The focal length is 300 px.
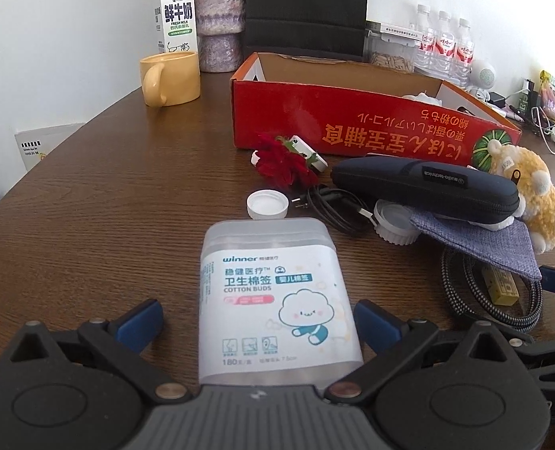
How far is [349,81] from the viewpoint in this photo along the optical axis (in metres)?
0.44

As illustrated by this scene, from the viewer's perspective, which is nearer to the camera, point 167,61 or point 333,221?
point 333,221

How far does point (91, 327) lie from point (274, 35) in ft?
2.12

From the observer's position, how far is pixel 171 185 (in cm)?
24.5

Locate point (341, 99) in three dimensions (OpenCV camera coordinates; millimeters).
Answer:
(59, -113, 249)

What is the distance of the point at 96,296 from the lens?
0.15m

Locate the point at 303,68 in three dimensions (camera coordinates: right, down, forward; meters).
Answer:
(0.044, -0.252, 0.431)

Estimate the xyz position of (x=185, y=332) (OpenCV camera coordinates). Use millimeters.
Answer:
(-48, 56, 144)

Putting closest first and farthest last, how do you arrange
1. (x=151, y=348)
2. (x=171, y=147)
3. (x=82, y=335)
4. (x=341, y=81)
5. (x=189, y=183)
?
(x=82, y=335) → (x=151, y=348) → (x=189, y=183) → (x=171, y=147) → (x=341, y=81)

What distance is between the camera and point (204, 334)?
105 millimetres

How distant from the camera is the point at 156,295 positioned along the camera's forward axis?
0.526 ft

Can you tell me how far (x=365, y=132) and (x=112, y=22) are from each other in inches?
31.09

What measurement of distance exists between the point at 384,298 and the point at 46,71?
112.0cm

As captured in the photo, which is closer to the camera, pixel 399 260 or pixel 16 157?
pixel 399 260

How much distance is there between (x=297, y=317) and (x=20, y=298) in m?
0.19

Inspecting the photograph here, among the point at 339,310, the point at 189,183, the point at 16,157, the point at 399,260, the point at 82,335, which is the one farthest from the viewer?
the point at 16,157

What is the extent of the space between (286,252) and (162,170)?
186 millimetres

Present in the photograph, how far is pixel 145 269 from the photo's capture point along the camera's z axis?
174 millimetres

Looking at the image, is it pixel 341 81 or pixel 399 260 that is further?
pixel 341 81

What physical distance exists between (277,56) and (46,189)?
0.38 metres

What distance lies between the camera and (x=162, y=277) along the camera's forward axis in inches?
6.71

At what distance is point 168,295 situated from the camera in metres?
0.16

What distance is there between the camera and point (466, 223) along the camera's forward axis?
169mm
